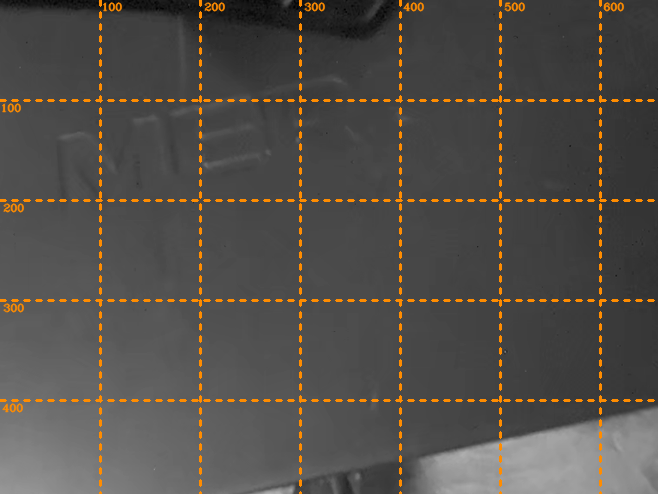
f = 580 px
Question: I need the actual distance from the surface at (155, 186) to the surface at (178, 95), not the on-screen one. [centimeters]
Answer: Around 1.5 cm.

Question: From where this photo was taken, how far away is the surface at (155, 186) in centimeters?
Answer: Around 9.9 cm.

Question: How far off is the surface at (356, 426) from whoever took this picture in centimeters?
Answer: Around 8.5 cm.

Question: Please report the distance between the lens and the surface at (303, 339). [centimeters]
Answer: Around 9.0 cm.

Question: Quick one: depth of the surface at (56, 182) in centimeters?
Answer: Around 10.0 cm.

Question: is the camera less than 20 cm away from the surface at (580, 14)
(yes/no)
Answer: Yes.

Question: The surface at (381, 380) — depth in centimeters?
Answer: Around 8.6 cm.

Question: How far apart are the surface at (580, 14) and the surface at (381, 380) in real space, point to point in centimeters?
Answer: Around 6.6 cm.

